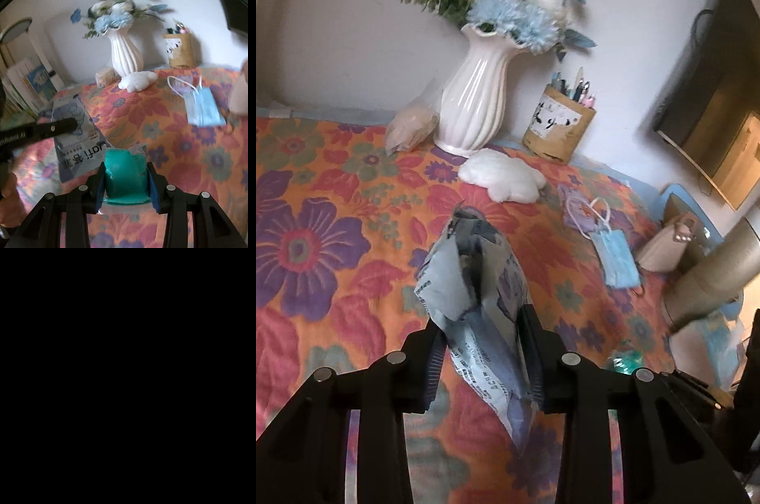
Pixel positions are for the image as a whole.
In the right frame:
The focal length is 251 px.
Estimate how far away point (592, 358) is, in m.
0.19
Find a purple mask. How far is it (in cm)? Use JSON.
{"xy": [583, 211], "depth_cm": 29.7}
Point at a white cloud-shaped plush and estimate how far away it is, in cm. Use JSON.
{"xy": [503, 174], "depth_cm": 25.8}
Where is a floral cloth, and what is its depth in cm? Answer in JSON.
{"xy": [293, 235], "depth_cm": 16.3}
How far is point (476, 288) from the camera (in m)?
0.10
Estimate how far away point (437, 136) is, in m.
0.30
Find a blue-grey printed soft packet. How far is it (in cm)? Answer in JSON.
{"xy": [477, 284], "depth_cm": 10.0}
